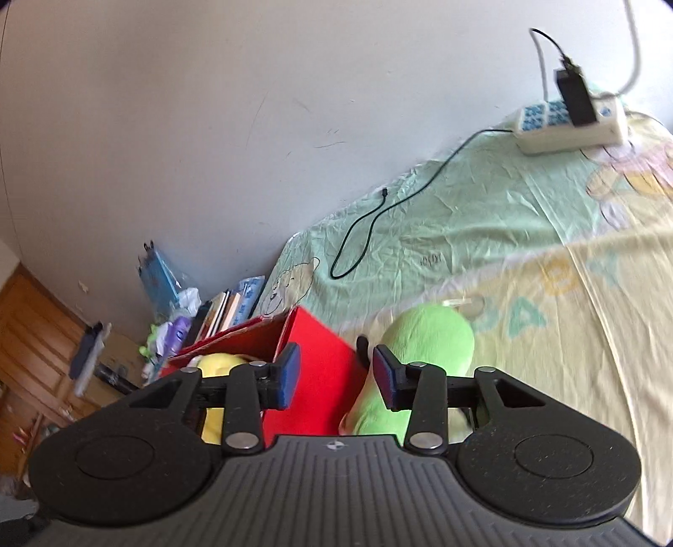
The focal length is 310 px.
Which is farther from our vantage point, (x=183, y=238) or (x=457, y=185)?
(x=183, y=238)

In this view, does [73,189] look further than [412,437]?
Yes

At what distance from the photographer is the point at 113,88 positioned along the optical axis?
0.494 m

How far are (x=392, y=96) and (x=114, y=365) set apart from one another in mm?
1372

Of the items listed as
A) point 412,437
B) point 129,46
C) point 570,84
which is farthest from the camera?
point 129,46

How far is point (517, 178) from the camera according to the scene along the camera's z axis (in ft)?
1.112

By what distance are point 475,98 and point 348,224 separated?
1.071 ft

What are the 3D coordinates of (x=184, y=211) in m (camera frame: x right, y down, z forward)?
(-0.411, -0.162, 0.760)

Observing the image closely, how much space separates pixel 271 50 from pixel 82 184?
81.1 cm

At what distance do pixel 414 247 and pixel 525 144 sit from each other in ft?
0.698

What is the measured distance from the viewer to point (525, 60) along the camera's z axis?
0.343 meters

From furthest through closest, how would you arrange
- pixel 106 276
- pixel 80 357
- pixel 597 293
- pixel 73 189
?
pixel 106 276 → pixel 80 357 → pixel 73 189 → pixel 597 293

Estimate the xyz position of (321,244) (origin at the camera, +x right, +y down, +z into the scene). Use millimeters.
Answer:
(-29, -54, 603)

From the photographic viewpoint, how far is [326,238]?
1.978 feet

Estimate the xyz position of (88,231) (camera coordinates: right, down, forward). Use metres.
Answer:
(-0.982, -0.162, 0.943)

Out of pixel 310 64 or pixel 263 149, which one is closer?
pixel 310 64

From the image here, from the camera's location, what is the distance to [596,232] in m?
0.216

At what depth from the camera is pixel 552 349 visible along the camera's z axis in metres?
0.196

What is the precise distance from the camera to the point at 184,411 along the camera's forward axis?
0.211 feet

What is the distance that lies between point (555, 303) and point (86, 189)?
120.3 centimetres

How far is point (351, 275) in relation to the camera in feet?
1.520

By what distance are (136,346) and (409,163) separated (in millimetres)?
1319

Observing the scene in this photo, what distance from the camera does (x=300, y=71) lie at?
0.453 metres
